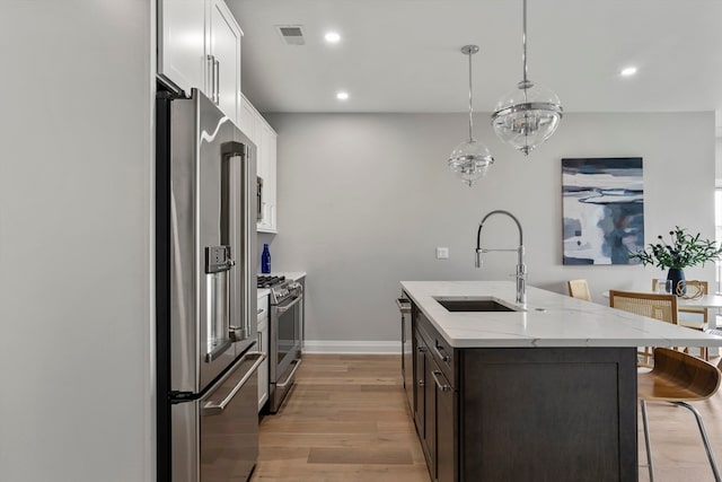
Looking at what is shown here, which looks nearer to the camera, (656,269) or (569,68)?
(569,68)

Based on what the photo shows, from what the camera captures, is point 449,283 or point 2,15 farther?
point 449,283

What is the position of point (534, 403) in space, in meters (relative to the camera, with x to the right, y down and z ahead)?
(0.60, 0.56, 1.40)

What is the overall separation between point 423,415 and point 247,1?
2.58 meters

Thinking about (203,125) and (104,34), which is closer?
(104,34)

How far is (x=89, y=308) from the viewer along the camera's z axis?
110 cm

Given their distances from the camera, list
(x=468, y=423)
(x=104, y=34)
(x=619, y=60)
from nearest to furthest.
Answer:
(x=104, y=34) → (x=468, y=423) → (x=619, y=60)

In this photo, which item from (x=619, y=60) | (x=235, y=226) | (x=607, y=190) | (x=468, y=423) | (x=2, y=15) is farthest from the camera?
(x=607, y=190)

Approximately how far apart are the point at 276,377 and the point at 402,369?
3.99ft

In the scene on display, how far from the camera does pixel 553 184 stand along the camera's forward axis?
14.8 feet

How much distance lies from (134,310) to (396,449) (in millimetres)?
1766

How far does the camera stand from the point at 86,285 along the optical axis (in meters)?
1.09

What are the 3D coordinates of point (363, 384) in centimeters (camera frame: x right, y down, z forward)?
(2, 123, 349)

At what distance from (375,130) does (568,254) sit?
8.31ft

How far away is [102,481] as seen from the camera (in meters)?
1.14

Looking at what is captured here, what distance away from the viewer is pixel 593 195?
14.6 ft

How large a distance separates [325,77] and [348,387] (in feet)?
8.74

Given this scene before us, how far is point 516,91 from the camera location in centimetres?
207

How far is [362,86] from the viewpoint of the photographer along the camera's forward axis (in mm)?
3730

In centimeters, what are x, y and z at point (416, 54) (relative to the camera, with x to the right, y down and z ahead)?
(43, -142, 310)

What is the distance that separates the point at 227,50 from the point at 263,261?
7.27 feet

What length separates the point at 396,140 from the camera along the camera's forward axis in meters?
4.51

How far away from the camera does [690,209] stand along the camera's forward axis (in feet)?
14.7
